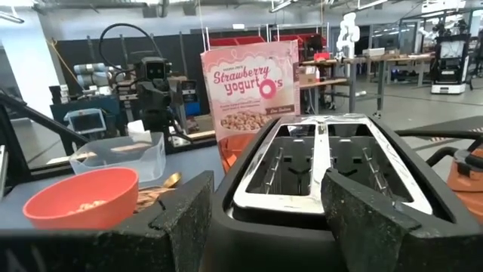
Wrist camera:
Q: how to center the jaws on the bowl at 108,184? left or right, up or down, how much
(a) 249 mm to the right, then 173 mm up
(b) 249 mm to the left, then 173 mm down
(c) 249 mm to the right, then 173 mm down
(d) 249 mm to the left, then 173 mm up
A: b
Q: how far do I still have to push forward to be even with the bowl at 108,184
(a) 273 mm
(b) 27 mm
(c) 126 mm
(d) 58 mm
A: a
